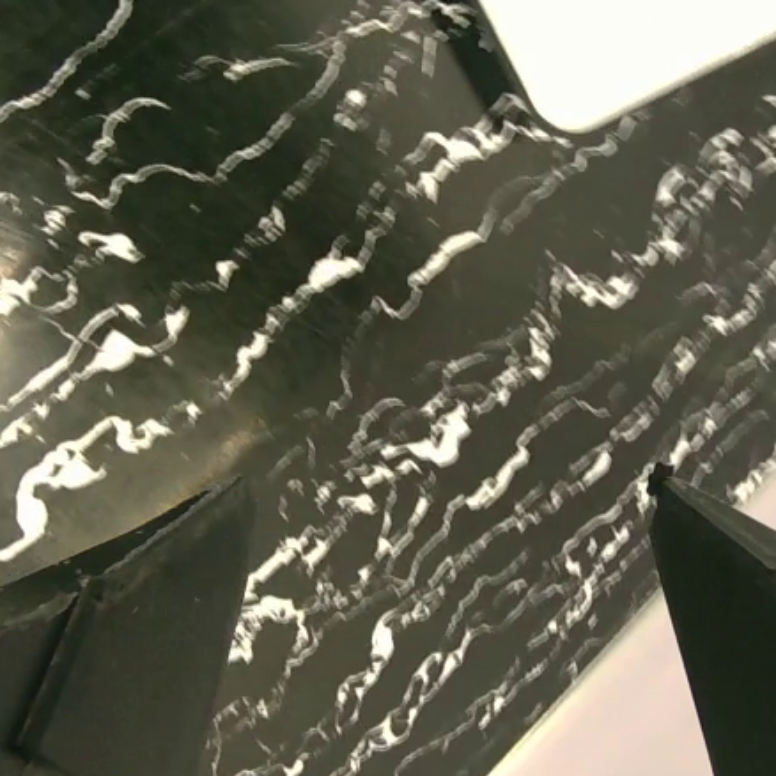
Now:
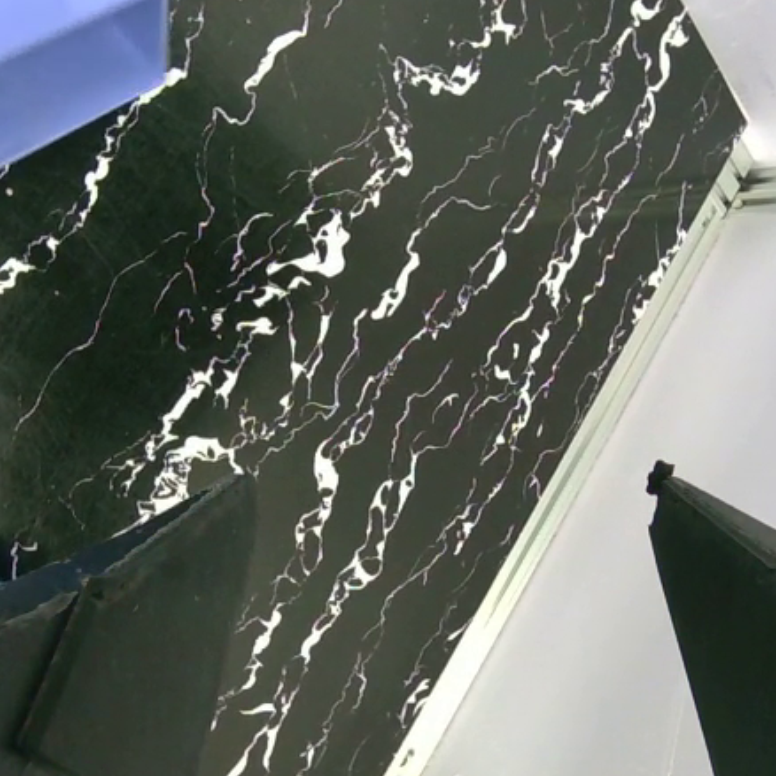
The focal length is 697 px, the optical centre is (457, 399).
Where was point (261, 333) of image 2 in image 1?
[360, 510]
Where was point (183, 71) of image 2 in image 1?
[360, 264]
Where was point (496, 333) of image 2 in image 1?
[576, 528]
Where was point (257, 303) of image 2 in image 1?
[364, 481]
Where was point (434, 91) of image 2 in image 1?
[588, 300]
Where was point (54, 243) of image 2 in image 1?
[194, 410]
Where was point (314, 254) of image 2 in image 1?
[429, 440]
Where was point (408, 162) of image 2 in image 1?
[544, 364]
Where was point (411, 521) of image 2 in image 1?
[448, 691]
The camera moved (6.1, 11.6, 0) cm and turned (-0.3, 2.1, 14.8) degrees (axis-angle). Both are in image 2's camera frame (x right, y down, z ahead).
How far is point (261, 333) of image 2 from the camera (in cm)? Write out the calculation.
Same point in image 1: (360, 510)
Lens distortion: small
With the camera's turn undone = (360, 510) rotated by (0.3, -2.1, -14.8) degrees = (366, 531)
Disparity in y = 531 - 333 = 198 px
Pixels from centre = 531 - 399 = 132 px
Depth = (focal length * move down - pixels from centre * move ahead) / disparity = (697 * 11.6 - 132 * 0) / 198 = (8085.2 - 0) / 198 = 8085.2 / 198 = 40.8 cm
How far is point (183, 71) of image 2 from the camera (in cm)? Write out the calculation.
Same point in image 1: (360, 264)
Lens distortion: small
With the camera's turn undone = (360, 264) rotated by (0.3, -2.1, -14.8) degrees = (302, 292)
Disparity in y = 292 - 71 = 221 px
Pixels from centre = 292 - 399 = -107 px
Depth = (focal length * move down - pixels from centre * move ahead) / disparity = (697 * 11.6 - (-107) * 0) / 221 = (8085.2 - 0) / 221 = 8085.2 / 221 = 36.6 cm
